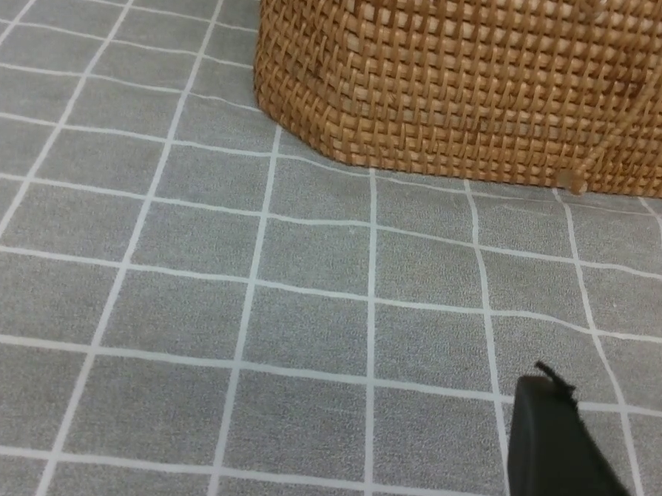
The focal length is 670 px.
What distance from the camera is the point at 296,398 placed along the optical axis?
23.6 cm

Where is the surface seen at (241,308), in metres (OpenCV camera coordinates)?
(-0.035, 0.024, 0.261)

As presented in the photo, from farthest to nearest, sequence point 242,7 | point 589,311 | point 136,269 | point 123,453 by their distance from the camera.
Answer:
point 242,7, point 589,311, point 136,269, point 123,453

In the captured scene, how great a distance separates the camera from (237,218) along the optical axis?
294mm

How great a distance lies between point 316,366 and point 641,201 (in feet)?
0.688

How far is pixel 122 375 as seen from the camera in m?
0.233

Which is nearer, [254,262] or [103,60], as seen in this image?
[254,262]

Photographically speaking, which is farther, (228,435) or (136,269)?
(136,269)

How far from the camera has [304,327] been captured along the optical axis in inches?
10.19

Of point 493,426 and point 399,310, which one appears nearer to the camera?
point 493,426

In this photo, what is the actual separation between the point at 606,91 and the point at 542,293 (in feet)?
0.325

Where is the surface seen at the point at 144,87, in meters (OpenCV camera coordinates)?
(-0.096, -0.083, 0.351)

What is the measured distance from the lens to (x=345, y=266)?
0.933 ft

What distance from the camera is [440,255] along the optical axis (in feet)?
0.976

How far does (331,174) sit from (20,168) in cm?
13.7

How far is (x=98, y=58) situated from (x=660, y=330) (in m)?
0.309

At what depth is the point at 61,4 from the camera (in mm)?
394

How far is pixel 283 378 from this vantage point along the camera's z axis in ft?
0.792

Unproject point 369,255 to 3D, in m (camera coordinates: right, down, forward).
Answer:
(0.017, 0.003, 0.291)

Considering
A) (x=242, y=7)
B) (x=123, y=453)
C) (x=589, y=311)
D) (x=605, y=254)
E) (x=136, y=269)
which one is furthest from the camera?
(x=242, y=7)

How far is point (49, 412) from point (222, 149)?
0.151 m

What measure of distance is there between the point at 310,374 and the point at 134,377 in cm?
6.1

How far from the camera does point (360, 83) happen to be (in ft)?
0.985
